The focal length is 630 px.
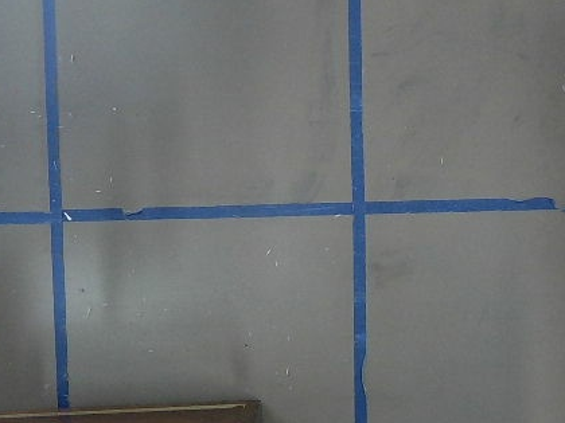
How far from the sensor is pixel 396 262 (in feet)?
1.627

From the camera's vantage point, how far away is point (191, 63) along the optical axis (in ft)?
1.660

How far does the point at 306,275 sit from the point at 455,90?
7.36 inches

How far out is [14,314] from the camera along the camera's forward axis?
0.510 m

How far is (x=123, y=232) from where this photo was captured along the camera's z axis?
1.664ft

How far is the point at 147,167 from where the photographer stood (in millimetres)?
507

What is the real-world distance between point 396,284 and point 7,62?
359 mm

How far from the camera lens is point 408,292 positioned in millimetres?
495

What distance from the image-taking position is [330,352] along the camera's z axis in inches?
19.57

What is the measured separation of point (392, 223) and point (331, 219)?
1.89 inches

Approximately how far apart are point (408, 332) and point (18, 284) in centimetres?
32.0

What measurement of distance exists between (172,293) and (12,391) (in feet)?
0.516

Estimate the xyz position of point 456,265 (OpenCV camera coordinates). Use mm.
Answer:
(138, 43, 494)

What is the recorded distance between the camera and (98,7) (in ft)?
1.675

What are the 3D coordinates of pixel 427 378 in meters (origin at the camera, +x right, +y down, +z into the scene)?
(0.116, 0.134, 0.493)

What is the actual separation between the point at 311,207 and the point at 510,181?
15.8 cm

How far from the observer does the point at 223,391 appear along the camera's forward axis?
0.501 m

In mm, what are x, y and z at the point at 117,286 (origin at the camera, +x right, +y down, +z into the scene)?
(-134, 61, 507)
